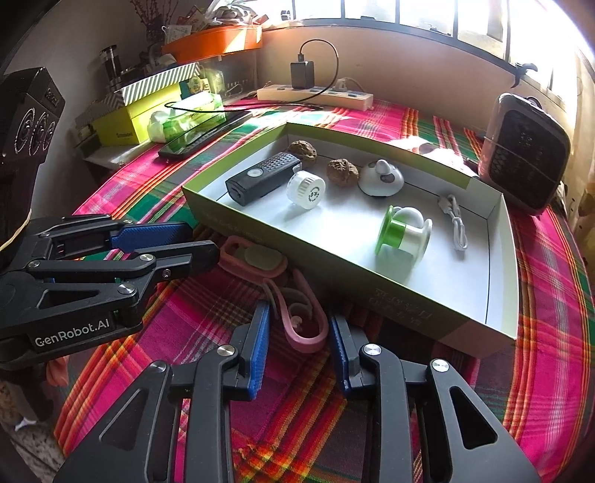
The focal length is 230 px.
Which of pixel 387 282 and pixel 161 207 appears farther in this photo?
pixel 161 207

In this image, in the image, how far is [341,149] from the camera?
21.8cm

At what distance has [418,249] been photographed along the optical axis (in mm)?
126

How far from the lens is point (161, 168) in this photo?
0.262 meters

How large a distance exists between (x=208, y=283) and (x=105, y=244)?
78mm

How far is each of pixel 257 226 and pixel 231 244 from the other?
2.6 cm

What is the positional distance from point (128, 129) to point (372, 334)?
541 mm

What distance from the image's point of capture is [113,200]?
0.229 m

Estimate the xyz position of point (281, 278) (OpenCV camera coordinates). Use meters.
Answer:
(-0.008, 0.017, 0.133)

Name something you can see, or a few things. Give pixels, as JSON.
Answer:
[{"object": "orange shelf", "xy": [216, 42]}, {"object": "plain beige wall", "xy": [408, 62]}]

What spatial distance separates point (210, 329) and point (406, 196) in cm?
19.1

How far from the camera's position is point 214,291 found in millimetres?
142

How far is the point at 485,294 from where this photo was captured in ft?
0.400

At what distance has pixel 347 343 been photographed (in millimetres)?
82

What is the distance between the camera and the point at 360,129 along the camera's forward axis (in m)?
0.296

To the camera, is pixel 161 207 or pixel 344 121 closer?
pixel 161 207

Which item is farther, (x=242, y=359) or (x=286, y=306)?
(x=286, y=306)

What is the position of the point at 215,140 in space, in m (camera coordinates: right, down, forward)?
(-0.119, -0.162, 0.299)
